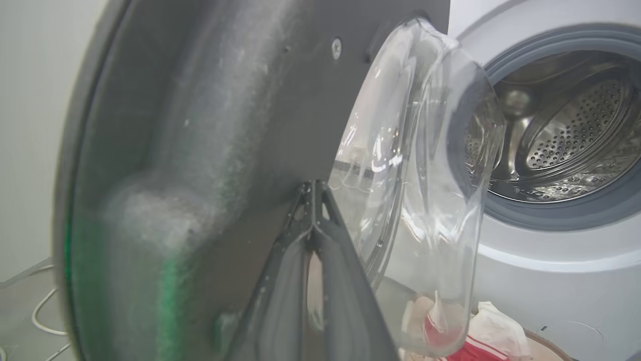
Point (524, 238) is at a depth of 46.7 centimeters.
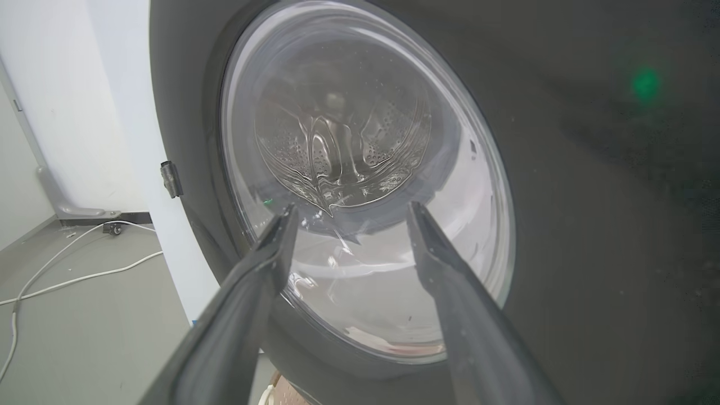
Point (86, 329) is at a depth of 65.3 centimeters.
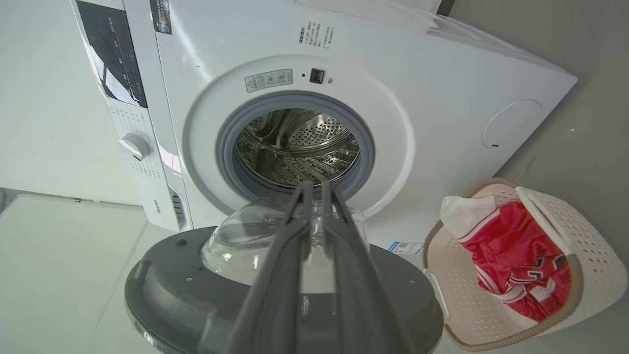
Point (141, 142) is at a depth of 47.8 centimeters.
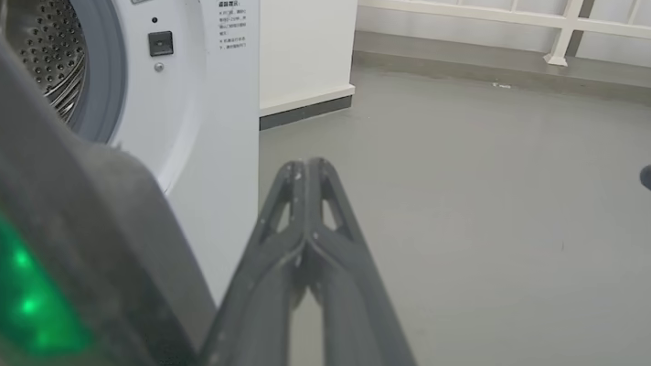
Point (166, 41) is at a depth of 41.0 centimeters.
